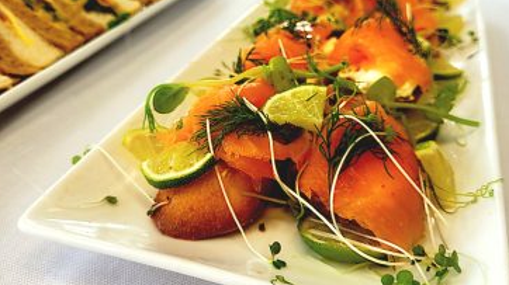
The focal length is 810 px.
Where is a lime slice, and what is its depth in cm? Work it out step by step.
Position in the image: (332, 243)
Edge pixels: (298, 229), (384, 257)
Span in pixels = √((384 − 298)² + (257 − 229)²) = 90 px
Actual span ≈ 4.0 cm
Depth = focal length × actual span ÷ span in pixels = 810 × 4.0 ÷ 90 = 36.0 cm
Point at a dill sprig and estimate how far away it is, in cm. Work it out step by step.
Position in the image: (350, 138)
Edge pixels: (319, 149), (390, 127)
Span in pixels = √((390 − 319)² + (149 − 127)²) = 74 px
Actual span ≈ 3.4 cm
Depth = focal length × actual span ÷ span in pixels = 810 × 3.4 ÷ 74 = 37.2 cm
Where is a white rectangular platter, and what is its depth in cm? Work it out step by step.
Position in the image: (305, 268)
Edge pixels: (31, 209), (504, 230)
Span in pixels = √((504 − 31)² + (230 − 209)²) = 473 px
Actual span ≈ 21.0 cm
Depth = focal length × actual span ÷ span in pixels = 810 × 21.0 ÷ 473 = 36.0 cm
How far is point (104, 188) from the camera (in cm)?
39.7
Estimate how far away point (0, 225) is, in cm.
41.1
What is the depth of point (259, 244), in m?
0.368
